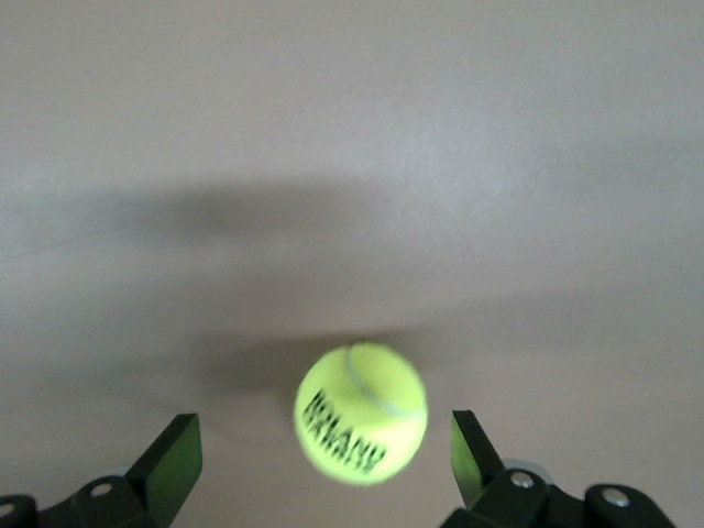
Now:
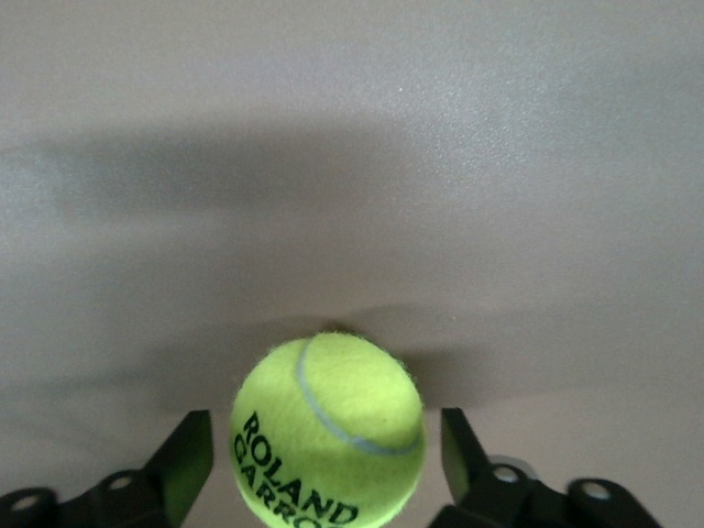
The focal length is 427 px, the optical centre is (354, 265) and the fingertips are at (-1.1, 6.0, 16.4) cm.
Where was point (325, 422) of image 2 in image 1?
[367, 394]
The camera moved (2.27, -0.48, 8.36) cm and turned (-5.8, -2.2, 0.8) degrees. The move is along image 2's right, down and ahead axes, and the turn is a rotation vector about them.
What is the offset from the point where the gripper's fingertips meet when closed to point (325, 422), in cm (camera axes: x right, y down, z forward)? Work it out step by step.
Match in image 1: (367, 394)
Lens distortion: small
Without the rotation = (367, 394) rotated by (5.8, 2.2, -0.8) degrees = (384, 348)
Disparity in y = 348 - 422 = -74 px
Pixels from centre = 348 - 265 = 83 px
Depth = (focal length × move down - pixels from centre × move ahead) / disparity = (427 × (-0.48) - 83 × 8.36) / (-74) = (-204.96 - 693.88) / (-74) = -898.84 / (-74) = 12.1 cm
Right of the camera = (x - centre x) × depth / focal length = (325 - 354) × 12.1 / 427 = -0.8 cm
Down from the camera = (y - centre y) × depth / focal length = (422 - 265) × 12.1 / 427 = 4.4 cm
Offset = (right, down, depth) - fingertips = (-0.8, 4.4, 12.1) - (-1.1, 6.0, 16.4) = (0.3, -1.6, -4.3) cm
Between the fingers? no
